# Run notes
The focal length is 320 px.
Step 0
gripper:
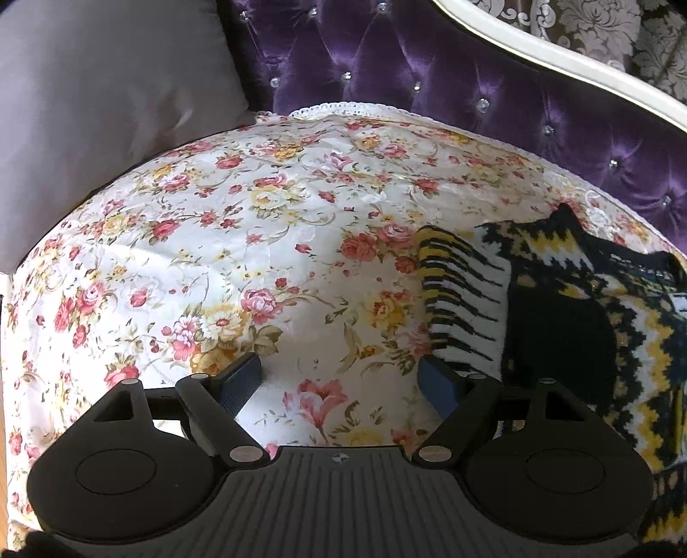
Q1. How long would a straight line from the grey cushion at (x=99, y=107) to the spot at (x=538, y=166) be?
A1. 44.5 centimeters

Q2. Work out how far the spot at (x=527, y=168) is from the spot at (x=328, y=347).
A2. 29.3 centimeters

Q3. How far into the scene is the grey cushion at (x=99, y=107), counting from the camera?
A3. 19.0 centimeters

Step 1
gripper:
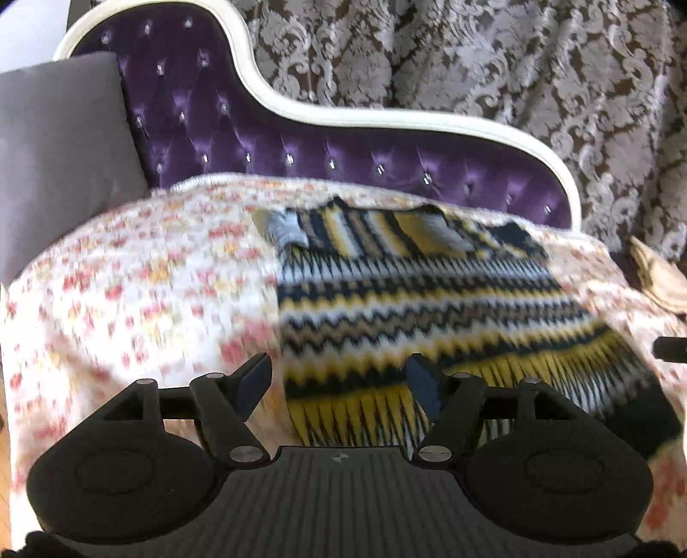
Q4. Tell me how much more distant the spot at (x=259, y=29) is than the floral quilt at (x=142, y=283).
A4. 20.0 centimeters

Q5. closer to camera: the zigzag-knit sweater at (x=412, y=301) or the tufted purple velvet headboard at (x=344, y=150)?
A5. the zigzag-knit sweater

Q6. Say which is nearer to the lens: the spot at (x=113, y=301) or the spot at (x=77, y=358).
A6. the spot at (x=77, y=358)

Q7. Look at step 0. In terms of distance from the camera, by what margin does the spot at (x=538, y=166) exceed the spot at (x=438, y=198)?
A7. 4.8 centimeters

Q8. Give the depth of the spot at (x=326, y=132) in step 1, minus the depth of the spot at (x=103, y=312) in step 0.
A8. 42.4 centimeters

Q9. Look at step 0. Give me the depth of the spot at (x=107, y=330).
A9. 15.1 centimeters

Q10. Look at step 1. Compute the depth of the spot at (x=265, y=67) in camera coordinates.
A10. 54.9 centimeters

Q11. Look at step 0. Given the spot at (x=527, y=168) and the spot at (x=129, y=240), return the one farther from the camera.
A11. the spot at (x=527, y=168)

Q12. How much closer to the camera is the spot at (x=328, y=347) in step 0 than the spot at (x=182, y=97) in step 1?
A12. 36.7 centimeters

